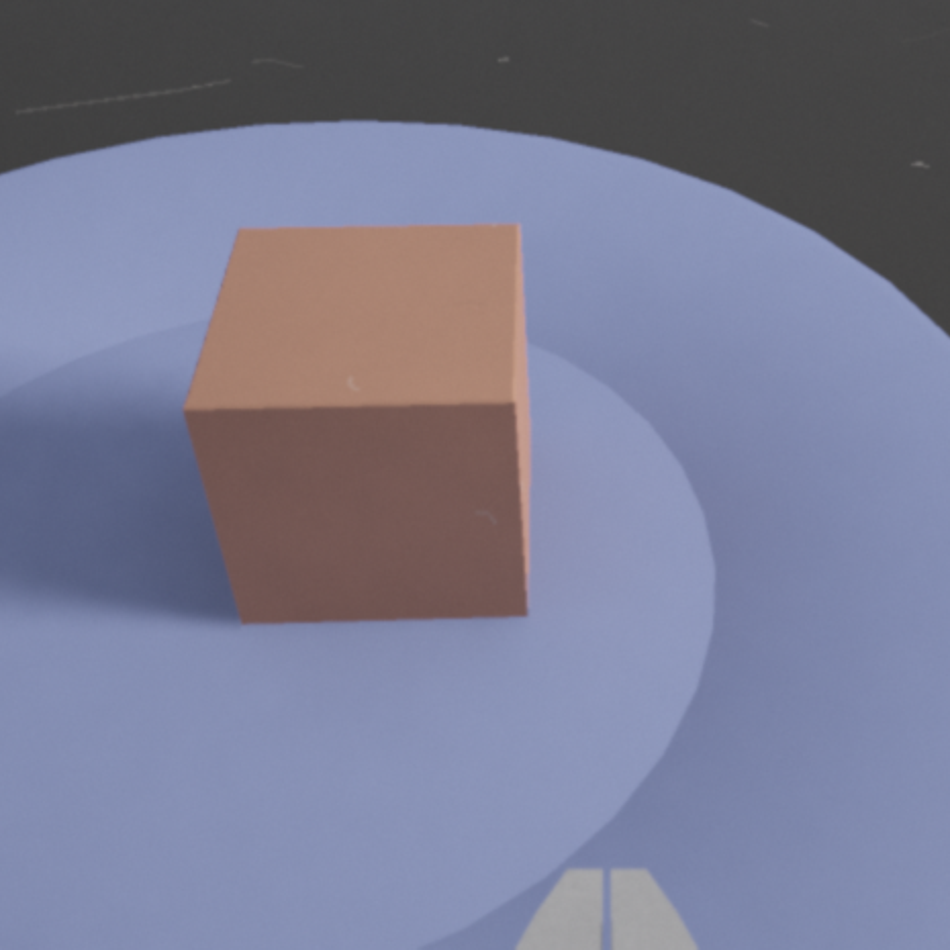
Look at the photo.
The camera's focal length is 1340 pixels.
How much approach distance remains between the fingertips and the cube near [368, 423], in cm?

Looks like 6.1 centimetres.

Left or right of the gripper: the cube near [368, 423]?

Going by the photo, left.

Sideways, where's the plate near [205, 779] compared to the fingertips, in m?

About 0.052 metres left, I think.

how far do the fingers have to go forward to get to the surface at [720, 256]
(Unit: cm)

14.6 centimetres in the pointing direction.

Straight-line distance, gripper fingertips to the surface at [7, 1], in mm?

It measures 331 millimetres.

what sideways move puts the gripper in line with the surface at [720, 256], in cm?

For the surface at [720, 256]: 2.1 centimetres right.

